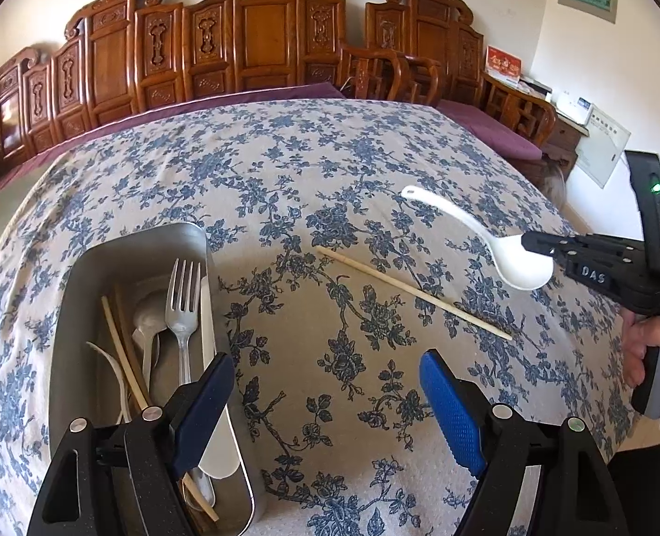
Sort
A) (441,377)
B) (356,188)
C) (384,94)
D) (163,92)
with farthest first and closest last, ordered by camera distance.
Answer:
(163,92)
(384,94)
(356,188)
(441,377)

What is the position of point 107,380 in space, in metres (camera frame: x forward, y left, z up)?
(0.155, 0.169, -0.083)

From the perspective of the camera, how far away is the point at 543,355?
0.660 ft

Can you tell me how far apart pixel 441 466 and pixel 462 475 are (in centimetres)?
1.8

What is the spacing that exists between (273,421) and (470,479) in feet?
0.459

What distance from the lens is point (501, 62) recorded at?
3.665 ft

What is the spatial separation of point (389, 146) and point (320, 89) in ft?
2.623

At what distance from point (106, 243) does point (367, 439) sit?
23.9 cm

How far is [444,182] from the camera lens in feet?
1.222

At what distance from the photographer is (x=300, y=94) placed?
3.151 ft

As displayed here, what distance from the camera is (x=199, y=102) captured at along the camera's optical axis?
915 mm

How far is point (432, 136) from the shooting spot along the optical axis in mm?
494

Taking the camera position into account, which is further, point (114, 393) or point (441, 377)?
point (114, 393)

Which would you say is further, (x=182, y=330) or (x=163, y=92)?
(x=163, y=92)

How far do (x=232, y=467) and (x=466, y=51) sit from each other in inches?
70.30

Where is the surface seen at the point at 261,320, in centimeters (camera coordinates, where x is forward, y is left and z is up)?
(20.8, 5.2, -3.9)

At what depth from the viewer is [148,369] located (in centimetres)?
16.3

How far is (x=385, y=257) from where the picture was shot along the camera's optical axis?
26.2 centimetres

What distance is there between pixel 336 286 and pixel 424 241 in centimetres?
11.2

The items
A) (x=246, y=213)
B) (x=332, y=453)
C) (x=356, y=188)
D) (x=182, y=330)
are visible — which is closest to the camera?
(x=332, y=453)

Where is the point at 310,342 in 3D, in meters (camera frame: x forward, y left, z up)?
(0.200, 0.014, -0.053)

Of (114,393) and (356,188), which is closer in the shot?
(114,393)

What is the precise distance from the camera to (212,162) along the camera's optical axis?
36.1cm
